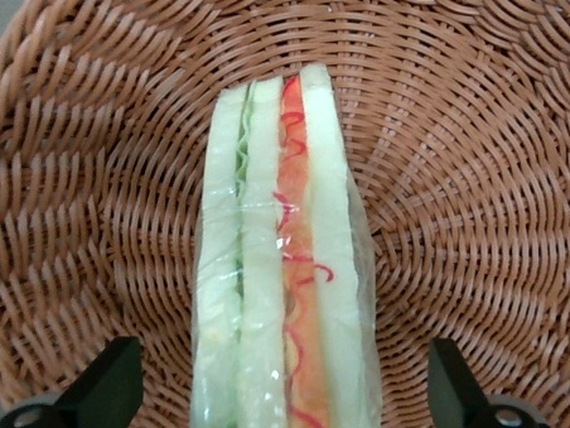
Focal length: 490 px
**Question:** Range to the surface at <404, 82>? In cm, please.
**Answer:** 20.6

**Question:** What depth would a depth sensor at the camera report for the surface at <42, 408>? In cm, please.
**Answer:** 11.6

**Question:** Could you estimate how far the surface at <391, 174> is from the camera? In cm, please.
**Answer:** 21.5

